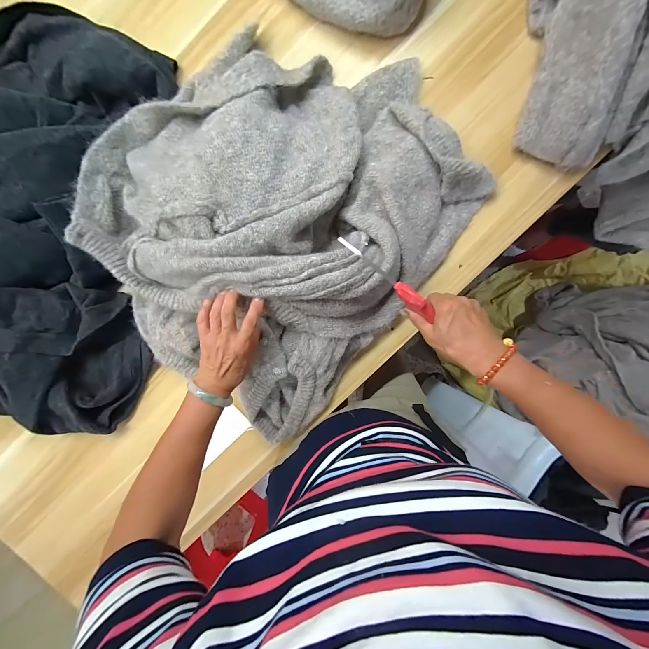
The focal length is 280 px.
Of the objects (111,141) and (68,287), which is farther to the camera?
(68,287)

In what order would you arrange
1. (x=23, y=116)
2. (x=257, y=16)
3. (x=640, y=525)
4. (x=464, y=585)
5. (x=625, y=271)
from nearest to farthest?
(x=464, y=585), (x=640, y=525), (x=23, y=116), (x=257, y=16), (x=625, y=271)

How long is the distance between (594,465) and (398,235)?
36.9 centimetres

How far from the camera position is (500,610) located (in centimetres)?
14.5

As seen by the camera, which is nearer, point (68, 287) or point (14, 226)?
point (14, 226)

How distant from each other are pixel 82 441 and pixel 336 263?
2.108 feet

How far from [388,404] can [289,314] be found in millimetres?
285

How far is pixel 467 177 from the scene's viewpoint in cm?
47.7

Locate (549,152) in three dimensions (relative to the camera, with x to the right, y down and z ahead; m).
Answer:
(0.403, -0.309, 0.495)

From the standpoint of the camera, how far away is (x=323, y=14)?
1.573 ft

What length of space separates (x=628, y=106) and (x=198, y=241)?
2.287ft

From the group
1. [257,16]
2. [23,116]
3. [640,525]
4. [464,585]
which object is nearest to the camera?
[464,585]

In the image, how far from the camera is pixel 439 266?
1.734 ft

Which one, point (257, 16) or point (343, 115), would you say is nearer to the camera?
point (343, 115)

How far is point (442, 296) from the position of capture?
0.376 metres

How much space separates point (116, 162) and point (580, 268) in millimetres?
1539

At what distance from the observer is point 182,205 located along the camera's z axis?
38.0cm

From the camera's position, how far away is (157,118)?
433mm

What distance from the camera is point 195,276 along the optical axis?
414 millimetres

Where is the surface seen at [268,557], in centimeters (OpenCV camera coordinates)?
(-4.4, 18.0, 21.4)

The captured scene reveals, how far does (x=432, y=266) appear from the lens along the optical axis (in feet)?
1.703

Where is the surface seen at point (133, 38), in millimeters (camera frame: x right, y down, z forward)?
(-344, -517, 499)

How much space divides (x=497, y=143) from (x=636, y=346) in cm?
102.1
